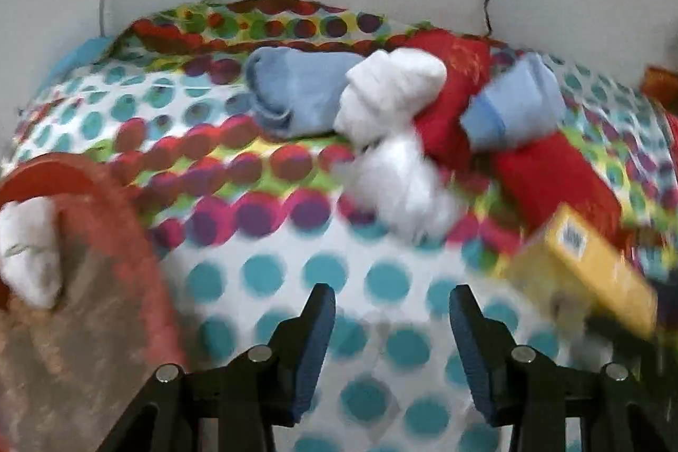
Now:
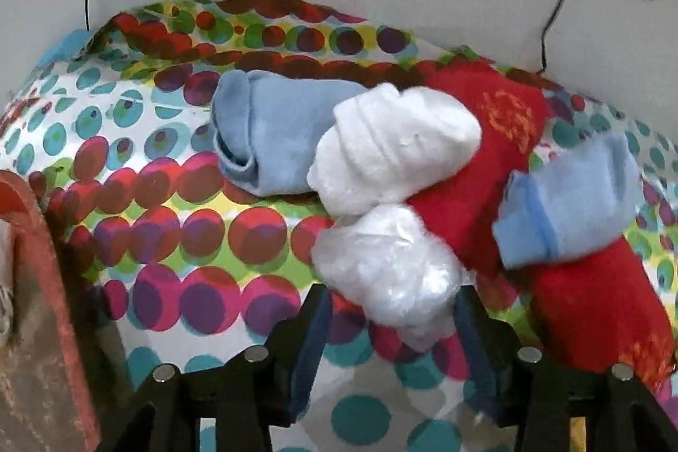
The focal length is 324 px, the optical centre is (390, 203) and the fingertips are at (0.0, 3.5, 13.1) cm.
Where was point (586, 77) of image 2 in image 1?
[526, 35]
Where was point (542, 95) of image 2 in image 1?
[490, 50]
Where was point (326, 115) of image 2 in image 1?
[341, 75]
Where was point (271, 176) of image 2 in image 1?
[300, 121]
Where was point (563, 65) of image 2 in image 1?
[505, 27]
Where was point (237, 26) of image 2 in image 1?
[243, 22]
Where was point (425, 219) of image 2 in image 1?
[419, 135]
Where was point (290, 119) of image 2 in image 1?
[312, 80]
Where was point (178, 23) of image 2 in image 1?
[191, 25]
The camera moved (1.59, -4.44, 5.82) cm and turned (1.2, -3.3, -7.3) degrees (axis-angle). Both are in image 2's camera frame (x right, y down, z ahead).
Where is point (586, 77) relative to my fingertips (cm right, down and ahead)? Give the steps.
Match in image 1: (526, 35)
Lens distortion: too large to triangulate
Depth ~ 21.9 cm
Right of the camera ~ 16.4 cm
Down from the camera ~ -10.5 cm
From the fingertips = (right, down, depth) - fingertips = (16.4, -10.5, 21.9) - (0.0, 3.5, 13.1) = (16.4, -14.0, 8.8) cm
If I closed now, would that point be between the fingertips? no
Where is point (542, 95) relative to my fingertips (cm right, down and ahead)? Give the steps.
Match in image 1: (490, 50)
Lens distortion: too large to triangulate
Depth ~ 15.2 cm
Right of the camera ~ 8.1 cm
Down from the camera ~ -5.8 cm
From the fingertips = (right, down, depth) - fingertips = (8.1, -5.8, 15.2) - (0.0, 3.5, 13.1) = (8.1, -9.3, 2.1) cm
If I closed now, would that point be between the fingertips? no
